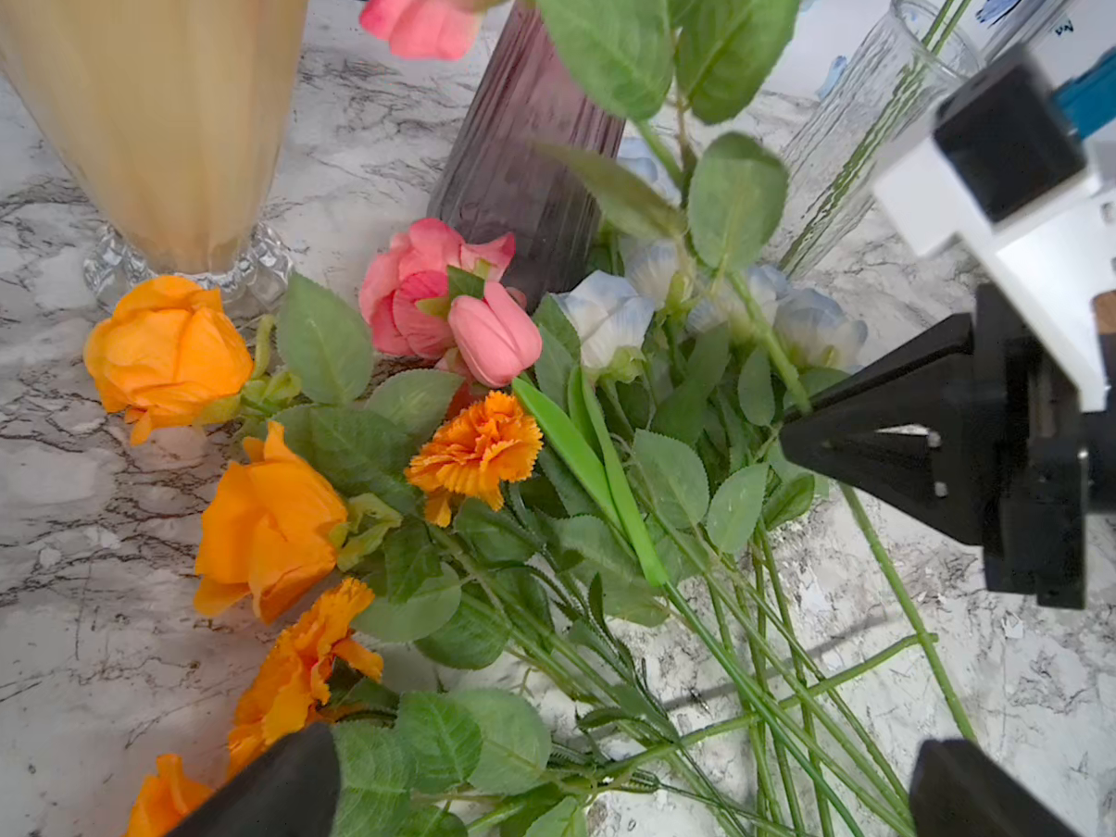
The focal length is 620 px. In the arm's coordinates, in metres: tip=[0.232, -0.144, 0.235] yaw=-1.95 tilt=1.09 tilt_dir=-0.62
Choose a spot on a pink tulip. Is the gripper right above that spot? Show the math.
Pink tulip: pixel (494, 330)
Spot straight below the gripper: (421, 812)
Offset right in the image ~ -0.006 m (measured parallel to the ground, though from here the point appears right of the landing spot)
Offset up in the image ~ 0.177 m
Image right, in the arm's axes = (cos(yaw), sin(yaw)) = (cos(-1.95), sin(-1.95)) = (-0.370, -0.929)
Image up, in the arm's axes = (-sin(yaw), cos(yaw)) = (0.929, -0.370)
Move = offset right * image right + offset up * image up = -0.006 * (-0.370, -0.929) + 0.177 * (0.929, -0.370) = (0.167, -0.060) m
Target = tip + move = (0.232, -0.144) + (0.167, -0.060) = (0.399, -0.204) m
Distance to move = sqrt(0.167**2 + (-0.060)**2) = 0.177 m
Lined up (within 0.02 m)? 0.177 >= 0.02, so no
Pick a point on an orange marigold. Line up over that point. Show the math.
Orange marigold: pixel (481, 454)
Spot straight below the gripper: (421, 812)
Offset right in the image ~ -0.003 m
Offset up in the image ~ 0.124 m
Image right, in the arm's axes = (cos(yaw), sin(yaw)) = (cos(-1.95), sin(-1.95)) = (-0.370, -0.929)
Image up, in the arm's axes = (-sin(yaw), cos(yaw)) = (0.929, -0.370)
Move = offset right * image right + offset up * image up = -0.003 * (-0.370, -0.929) + 0.124 * (0.929, -0.370) = (0.116, -0.043) m
Target = tip + move = (0.232, -0.144) + (0.116, -0.043) = (0.348, -0.187) m
Distance to move = sqrt(0.116**2 + (-0.043)**2) = 0.124 m
Lined up to begin with (within 0.02 m)? 0.124 >= 0.02, so no
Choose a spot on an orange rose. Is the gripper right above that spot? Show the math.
Orange rose: pixel (166, 357)
Spot straight below the gripper: (421, 812)
Offset right in the image ~ -0.134 m
Offset up in the image ~ 0.152 m
Image right, in the arm's axes = (cos(yaw), sin(yaw)) = (cos(-1.95), sin(-1.95)) = (-0.370, -0.929)
Image up, in the arm's axes = (-sin(yaw), cos(yaw)) = (0.929, -0.370)
Move = offset right * image right + offset up * image up = -0.134 * (-0.370, -0.929) + 0.152 * (0.929, -0.370) = (0.191, 0.068) m
Target = tip + move = (0.232, -0.144) + (0.191, 0.068) = (0.423, -0.076) m
Distance to move = sqrt(0.191**2 + 0.068**2) = 0.203 m
Lined up (within 0.02 m)? 0.203 >= 0.02, so no
